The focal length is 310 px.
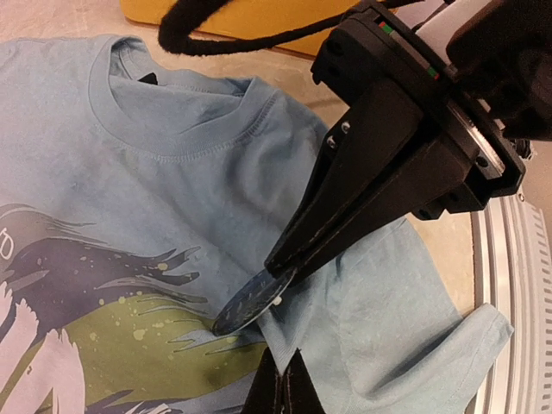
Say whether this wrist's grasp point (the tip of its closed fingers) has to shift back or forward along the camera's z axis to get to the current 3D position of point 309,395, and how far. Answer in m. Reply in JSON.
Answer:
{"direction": "back", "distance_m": 0.029}

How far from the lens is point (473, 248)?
0.728 ft

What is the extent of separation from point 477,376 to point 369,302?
11.2 centimetres

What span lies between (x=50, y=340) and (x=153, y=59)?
0.225 m

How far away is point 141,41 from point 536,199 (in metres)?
0.460

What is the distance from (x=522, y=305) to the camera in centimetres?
20.3

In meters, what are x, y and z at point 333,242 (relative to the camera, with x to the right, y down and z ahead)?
(0.019, 0.012, 0.103)

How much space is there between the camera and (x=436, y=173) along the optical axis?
0.093 meters

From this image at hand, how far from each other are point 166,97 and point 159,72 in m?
0.044

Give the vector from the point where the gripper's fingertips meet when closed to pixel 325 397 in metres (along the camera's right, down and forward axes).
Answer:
(0.024, 0.049, 0.044)

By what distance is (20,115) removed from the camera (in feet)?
0.593

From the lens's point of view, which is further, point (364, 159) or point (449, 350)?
point (449, 350)

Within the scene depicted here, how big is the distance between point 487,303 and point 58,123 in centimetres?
35.7

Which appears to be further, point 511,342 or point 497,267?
point 497,267

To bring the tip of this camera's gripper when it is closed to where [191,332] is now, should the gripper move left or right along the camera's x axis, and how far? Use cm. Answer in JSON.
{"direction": "left", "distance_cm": 4.5}

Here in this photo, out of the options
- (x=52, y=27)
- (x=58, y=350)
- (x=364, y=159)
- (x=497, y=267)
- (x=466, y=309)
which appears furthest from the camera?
(x=52, y=27)

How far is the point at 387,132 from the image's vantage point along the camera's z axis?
3.65 inches

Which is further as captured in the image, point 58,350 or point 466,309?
point 466,309

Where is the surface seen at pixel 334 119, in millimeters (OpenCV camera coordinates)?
(49, -75, 249)

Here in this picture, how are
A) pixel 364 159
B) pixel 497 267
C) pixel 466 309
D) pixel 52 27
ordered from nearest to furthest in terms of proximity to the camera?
pixel 364 159 → pixel 466 309 → pixel 497 267 → pixel 52 27

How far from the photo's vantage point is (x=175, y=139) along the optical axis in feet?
0.618

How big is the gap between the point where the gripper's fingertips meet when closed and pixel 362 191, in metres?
0.062

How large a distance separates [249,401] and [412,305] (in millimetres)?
154

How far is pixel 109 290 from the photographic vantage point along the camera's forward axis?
146mm

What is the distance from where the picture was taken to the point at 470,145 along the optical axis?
9.4cm

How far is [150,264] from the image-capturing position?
0.156 m

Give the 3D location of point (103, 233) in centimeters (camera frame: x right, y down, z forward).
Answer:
(-10.2, 1.5, 15.8)
